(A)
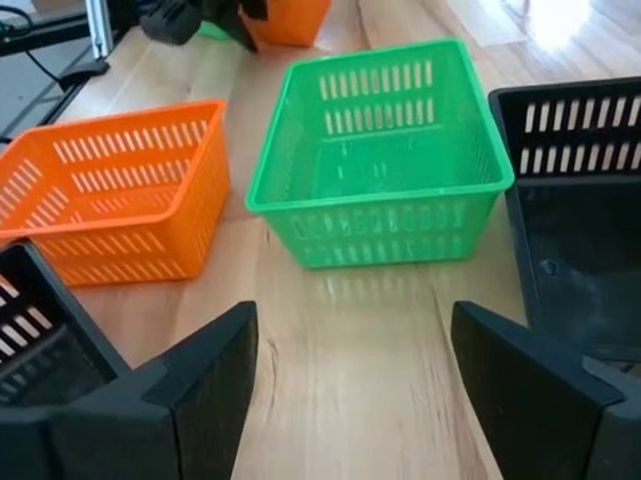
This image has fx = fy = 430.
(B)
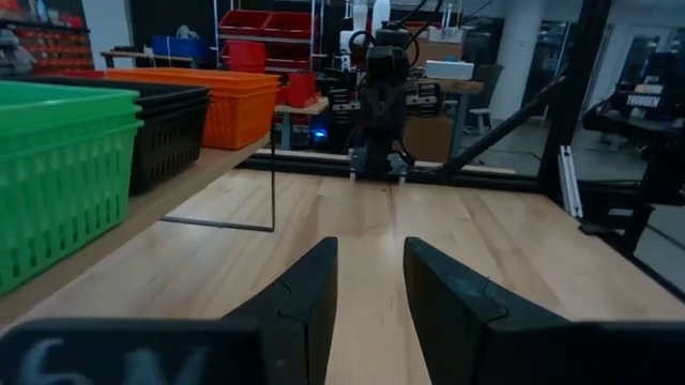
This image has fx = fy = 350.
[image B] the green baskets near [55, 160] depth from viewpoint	148 millimetres.
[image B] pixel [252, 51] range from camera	2357 millimetres.
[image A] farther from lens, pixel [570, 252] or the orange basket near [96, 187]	The orange basket near [96, 187].
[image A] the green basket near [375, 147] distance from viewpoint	299 millimetres.
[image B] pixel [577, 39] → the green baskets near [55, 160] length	825 millimetres.
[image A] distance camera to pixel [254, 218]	273 millimetres.
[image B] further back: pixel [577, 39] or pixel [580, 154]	Pixel [580, 154].
